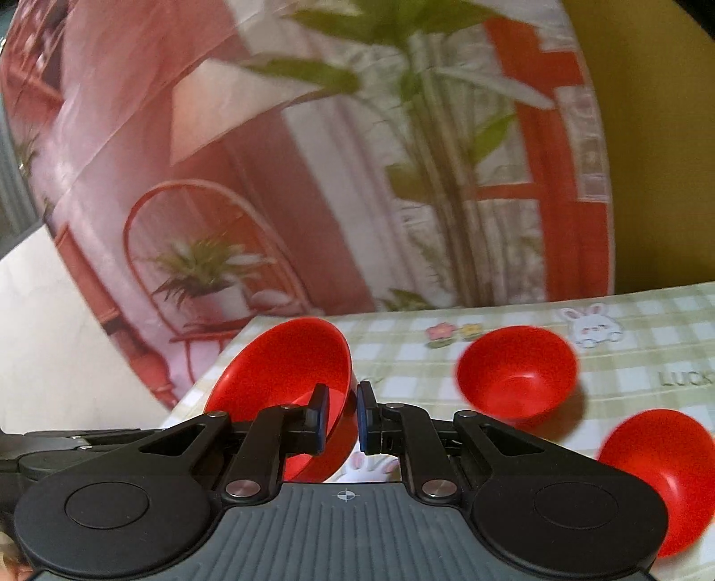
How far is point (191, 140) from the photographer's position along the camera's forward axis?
449mm

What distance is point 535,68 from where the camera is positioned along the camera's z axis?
0.864ft

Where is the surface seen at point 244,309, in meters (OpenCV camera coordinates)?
(-0.207, -0.003, 0.692)

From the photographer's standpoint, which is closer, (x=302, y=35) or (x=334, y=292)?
(x=302, y=35)

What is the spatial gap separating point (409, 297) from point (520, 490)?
50.8cm

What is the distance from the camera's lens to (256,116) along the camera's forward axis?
0.406 meters

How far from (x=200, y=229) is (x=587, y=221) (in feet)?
2.057

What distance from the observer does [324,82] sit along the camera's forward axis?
357mm

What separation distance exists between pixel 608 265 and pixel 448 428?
450 millimetres

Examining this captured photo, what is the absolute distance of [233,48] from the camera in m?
0.341

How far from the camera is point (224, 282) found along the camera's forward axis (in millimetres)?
647

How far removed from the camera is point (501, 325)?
0.402 metres

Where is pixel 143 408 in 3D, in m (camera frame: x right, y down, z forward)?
(-0.710, 0.347, 1.016)

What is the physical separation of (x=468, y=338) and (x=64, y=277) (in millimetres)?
1137

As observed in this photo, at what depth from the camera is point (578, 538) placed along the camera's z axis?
0.113 ft

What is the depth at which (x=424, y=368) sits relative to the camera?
1.281ft

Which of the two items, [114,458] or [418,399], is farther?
[418,399]

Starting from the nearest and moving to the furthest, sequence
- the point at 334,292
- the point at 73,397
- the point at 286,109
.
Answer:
1. the point at 286,109
2. the point at 334,292
3. the point at 73,397

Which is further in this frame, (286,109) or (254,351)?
(286,109)

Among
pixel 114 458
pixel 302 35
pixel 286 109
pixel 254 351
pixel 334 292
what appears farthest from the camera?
pixel 334 292

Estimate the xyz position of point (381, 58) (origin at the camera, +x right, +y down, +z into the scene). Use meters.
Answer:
(0.048, -0.306, 0.318)

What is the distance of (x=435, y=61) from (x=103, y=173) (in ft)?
2.129

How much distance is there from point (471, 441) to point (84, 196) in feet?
2.800
